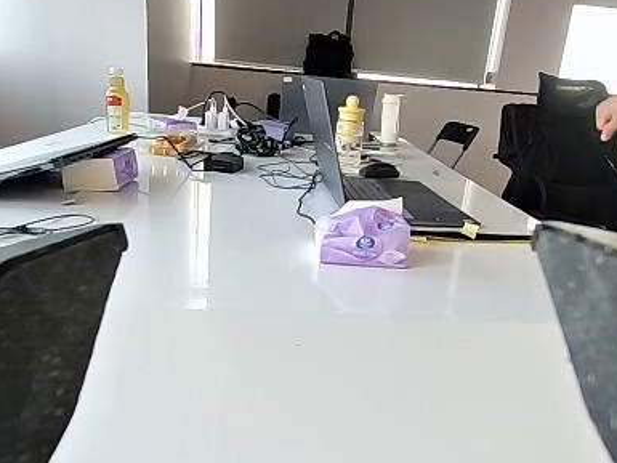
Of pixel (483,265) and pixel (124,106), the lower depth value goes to pixel (483,265).
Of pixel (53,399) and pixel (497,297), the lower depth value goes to pixel (53,399).
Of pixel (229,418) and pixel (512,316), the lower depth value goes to pixel (229,418).
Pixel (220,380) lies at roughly thirty-nine centimetres from the camera.
